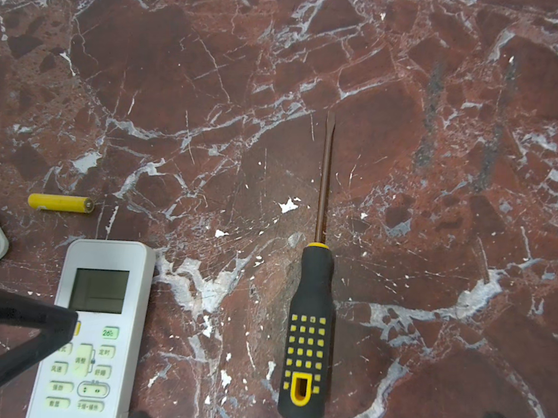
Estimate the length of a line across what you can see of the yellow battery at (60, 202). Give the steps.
Actual size ≈ 4.7 cm
Edge pixels: (27, 200), (94, 206)
Size in pixels = √((94 − 27)² + (206 − 200)²) = 67 px
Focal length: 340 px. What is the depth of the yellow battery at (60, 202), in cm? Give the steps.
Distance from the camera = focal length × actual size ÷ size in pixels = 340 × 4.7 ÷ 67 = 23.9 cm
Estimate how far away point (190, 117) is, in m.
0.26
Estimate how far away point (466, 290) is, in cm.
21.0
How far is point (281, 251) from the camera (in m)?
0.23
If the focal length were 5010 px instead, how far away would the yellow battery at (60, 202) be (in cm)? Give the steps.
Distance from the camera = focal length × actual size ÷ size in pixels = 5010 × 4.7 ÷ 67 = 351.4 cm
